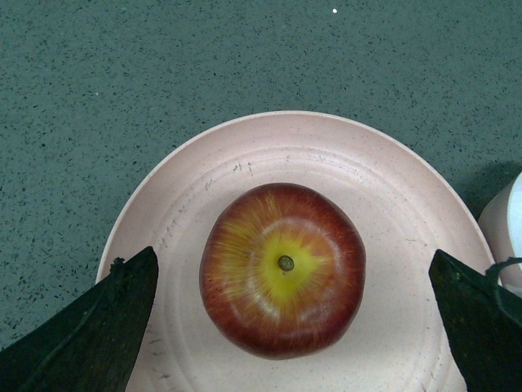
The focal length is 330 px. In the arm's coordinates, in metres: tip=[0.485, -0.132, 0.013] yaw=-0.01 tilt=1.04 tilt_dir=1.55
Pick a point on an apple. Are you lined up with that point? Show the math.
Apple: pixel (282, 269)
Going straight down, the gripper lands at: (282, 287)
Offset right in the image ≈ 0.000 m
Offset up in the image ≈ 0.007 m
Image right, in the arm's axes = (cos(yaw), sin(yaw)) = (cos(-0.01), sin(-0.01)) = (1.000, -0.010)
Image up, in the arm's axes = (-sin(yaw), cos(yaw)) = (0.010, 1.000)
Move = offset right · image right + offset up · image up = 0.000 · (1.000, -0.010) + 0.007 · (0.010, 1.000) = (0.000, 0.007) m
New position = tip + move = (0.485, -0.132) + (0.000, 0.007) = (0.485, -0.125) m
Distance to move = √(0.000² + 0.007²) = 0.007 m
Lined up (within 0.02 m)? 0.007 < 0.02, so yes
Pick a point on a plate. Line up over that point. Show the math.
Plate: pixel (391, 205)
Going straight down, the gripper lands at: (282, 287)
Offset right in the image ≈ 0.080 m
Offset up in the image ≈ 0.072 m
Image right, in the arm's axes = (cos(yaw), sin(yaw)) = (cos(-0.01), sin(-0.01)) = (1.000, -0.010)
Image up, in the arm's axes = (-sin(yaw), cos(yaw)) = (0.010, 1.000)
Move = offset right · image right + offset up · image up = 0.080 · (1.000, -0.010) + 0.072 · (0.010, 1.000) = (0.081, 0.071) m
New position = tip + move = (0.485, -0.132) + (0.081, 0.071) = (0.566, -0.061) m
Distance to move = √(0.081² + 0.071²) = 0.108 m
Lined up to begin with (within 0.02 m)? 0.108 ≥ 0.02, so no
